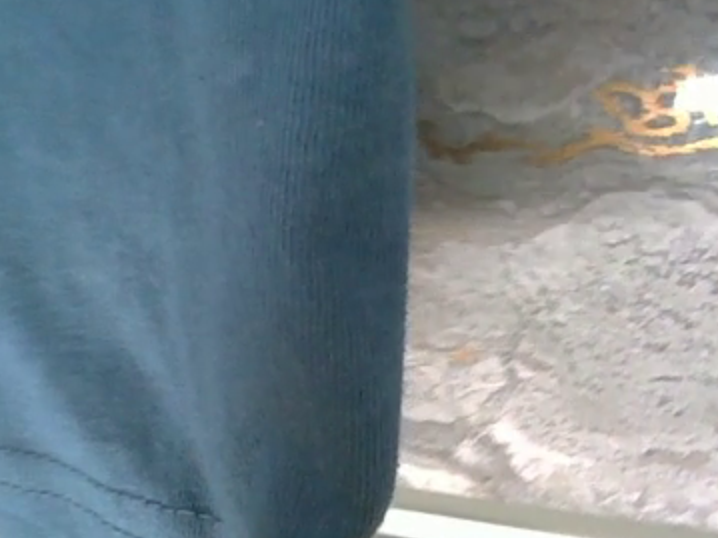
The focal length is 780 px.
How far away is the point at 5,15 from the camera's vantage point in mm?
126

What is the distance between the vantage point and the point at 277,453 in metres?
0.09

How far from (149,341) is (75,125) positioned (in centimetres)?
4.5

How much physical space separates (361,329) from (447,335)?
2.09 inches

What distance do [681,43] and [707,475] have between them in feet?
0.26

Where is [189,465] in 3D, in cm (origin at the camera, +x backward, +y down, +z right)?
(-16.9, 4.4, -3.8)

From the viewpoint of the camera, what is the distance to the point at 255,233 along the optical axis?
0.10 m

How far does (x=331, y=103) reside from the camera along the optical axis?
0.305 feet

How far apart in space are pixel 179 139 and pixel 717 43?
0.07 meters

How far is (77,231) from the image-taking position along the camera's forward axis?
0.483 ft

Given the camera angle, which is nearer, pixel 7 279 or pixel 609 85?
pixel 609 85

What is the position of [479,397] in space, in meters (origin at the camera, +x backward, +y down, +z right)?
(-0.149, 0.024, 0.022)

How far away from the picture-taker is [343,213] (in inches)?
3.66

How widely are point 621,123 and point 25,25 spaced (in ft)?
0.31

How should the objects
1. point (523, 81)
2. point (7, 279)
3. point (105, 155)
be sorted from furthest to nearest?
point (7, 279) > point (105, 155) > point (523, 81)

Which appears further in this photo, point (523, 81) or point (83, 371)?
point (83, 371)

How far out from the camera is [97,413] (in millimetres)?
169

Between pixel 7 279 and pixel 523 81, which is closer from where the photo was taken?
pixel 523 81

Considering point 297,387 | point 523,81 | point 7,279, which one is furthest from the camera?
point 7,279

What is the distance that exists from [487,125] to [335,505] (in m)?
0.06

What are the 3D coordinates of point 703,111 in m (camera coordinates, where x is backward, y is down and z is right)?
(-0.109, -0.021, 0.045)

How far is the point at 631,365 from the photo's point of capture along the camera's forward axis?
0.445 feet

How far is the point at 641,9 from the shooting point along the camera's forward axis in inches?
4.10
